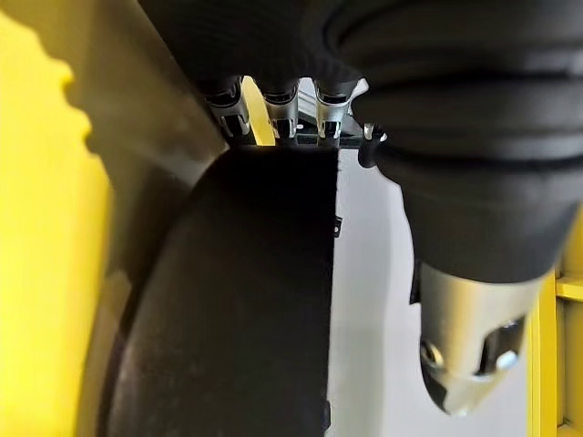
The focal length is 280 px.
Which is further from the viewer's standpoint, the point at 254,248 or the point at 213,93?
the point at 213,93

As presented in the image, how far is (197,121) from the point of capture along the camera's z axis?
112 millimetres

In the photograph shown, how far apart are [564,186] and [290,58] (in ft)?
0.21

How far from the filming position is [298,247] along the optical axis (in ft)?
0.26

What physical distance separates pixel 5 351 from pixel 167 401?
3.1cm

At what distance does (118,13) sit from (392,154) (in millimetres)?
76

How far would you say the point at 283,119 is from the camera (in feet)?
0.49

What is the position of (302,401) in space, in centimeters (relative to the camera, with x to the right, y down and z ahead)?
(0.1, 3.5, 6.0)

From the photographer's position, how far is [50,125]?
56 mm

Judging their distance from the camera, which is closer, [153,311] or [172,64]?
[153,311]

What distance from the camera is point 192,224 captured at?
0.274 feet

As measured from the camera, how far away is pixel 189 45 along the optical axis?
0.249 ft

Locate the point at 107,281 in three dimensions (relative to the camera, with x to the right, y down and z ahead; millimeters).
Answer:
(-47, 12, 71)

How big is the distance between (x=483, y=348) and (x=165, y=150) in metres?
0.11

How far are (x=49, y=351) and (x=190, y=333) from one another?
1.05 inches

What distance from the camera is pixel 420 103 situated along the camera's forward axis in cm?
5.2

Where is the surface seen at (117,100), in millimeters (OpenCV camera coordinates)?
(-45, -34, 72)

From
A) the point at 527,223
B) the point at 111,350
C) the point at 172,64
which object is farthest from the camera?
the point at 172,64

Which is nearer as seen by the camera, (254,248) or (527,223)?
(527,223)

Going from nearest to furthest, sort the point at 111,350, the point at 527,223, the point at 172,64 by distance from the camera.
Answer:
the point at 527,223 → the point at 111,350 → the point at 172,64

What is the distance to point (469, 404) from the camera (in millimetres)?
80

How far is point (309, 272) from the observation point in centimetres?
7.4

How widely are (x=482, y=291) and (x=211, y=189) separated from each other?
7.7 centimetres
